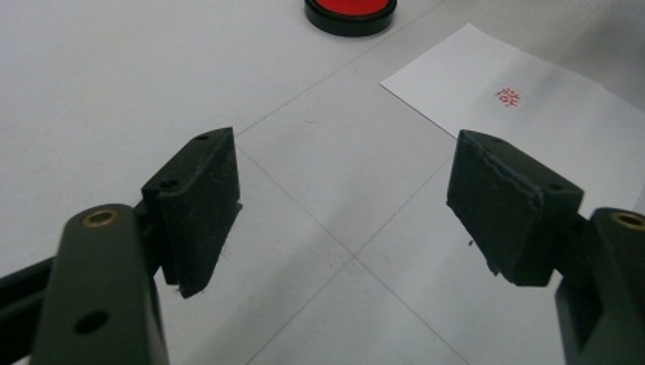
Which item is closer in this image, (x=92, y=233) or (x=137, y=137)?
(x=92, y=233)

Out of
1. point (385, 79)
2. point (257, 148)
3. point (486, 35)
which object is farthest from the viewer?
point (486, 35)

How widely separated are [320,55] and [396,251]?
14.3 cm

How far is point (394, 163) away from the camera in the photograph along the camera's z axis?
0.586ft

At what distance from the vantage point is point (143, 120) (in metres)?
0.186

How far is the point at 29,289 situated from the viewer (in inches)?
2.49

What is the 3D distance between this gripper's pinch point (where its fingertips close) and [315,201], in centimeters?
5.9

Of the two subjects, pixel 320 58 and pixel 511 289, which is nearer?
pixel 511 289

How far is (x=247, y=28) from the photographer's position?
237mm

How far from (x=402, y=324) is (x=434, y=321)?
0.045 ft

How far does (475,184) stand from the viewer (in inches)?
3.72

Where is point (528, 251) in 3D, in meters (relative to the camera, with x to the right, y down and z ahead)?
(0.048, 0.016, 0.076)

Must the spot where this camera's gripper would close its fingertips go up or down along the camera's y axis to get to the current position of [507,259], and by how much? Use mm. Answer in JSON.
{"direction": "down", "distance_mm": 24}

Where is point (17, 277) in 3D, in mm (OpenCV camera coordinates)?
(-59, 18, 64)

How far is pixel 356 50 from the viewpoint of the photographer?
22.9 cm

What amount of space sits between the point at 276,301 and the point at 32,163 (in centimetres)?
14.5

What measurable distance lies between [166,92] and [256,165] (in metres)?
0.079

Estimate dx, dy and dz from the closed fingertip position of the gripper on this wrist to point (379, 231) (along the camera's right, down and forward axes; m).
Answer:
(0.022, 0.028, 0.049)

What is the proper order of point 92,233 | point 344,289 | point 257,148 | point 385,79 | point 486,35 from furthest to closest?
1. point 486,35
2. point 385,79
3. point 257,148
4. point 344,289
5. point 92,233

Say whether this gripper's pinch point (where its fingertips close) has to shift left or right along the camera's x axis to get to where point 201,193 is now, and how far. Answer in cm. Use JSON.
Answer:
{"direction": "left", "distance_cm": 3.5}

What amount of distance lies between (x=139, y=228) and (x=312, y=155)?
116mm

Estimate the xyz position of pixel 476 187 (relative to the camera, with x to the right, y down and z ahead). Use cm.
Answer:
(4.4, 0.1, 9.4)

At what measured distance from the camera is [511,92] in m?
0.213

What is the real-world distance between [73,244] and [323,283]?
98mm

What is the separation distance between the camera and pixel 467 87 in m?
0.213

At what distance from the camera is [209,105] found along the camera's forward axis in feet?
0.639
